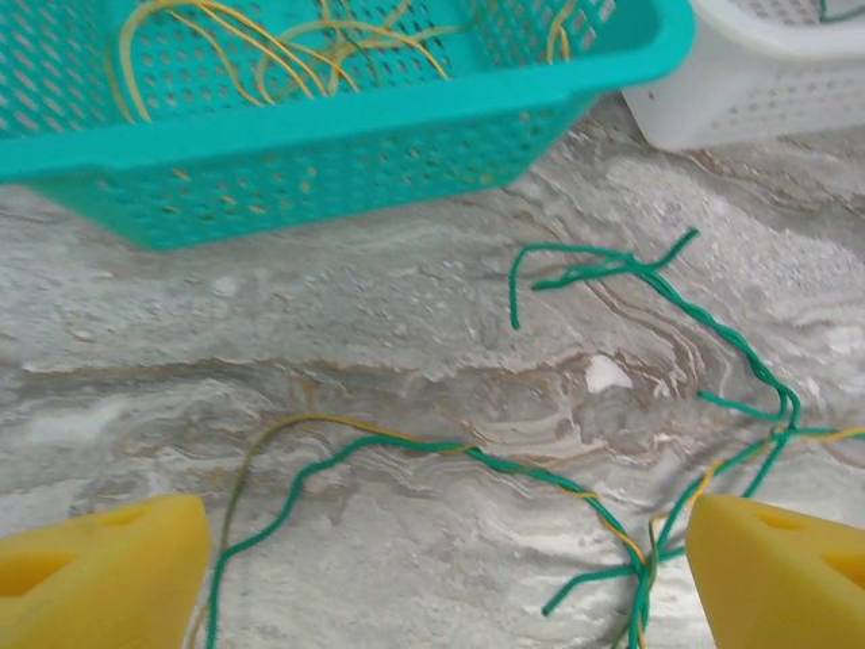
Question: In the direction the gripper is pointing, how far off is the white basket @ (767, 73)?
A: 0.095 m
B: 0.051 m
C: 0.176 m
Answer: C: 0.176 m

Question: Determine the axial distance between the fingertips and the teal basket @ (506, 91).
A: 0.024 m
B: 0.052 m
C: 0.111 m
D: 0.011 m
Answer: C: 0.111 m

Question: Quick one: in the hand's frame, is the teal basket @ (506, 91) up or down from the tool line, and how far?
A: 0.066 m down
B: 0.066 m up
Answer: B: 0.066 m up

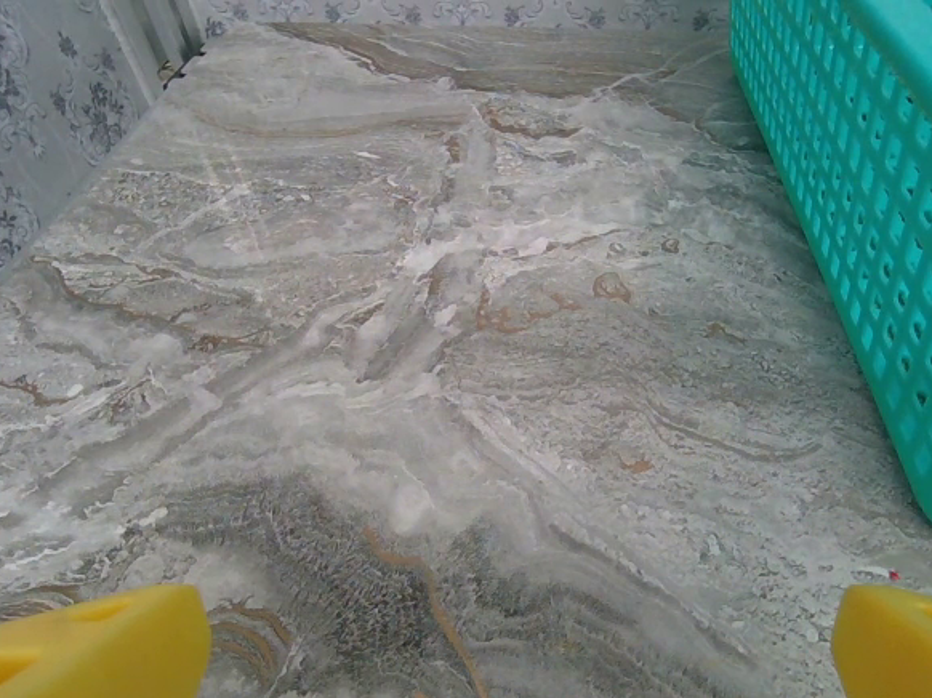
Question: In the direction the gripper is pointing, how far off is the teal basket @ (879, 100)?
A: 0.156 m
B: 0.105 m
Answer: B: 0.105 m

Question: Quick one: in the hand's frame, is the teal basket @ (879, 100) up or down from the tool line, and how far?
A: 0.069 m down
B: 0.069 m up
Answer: B: 0.069 m up

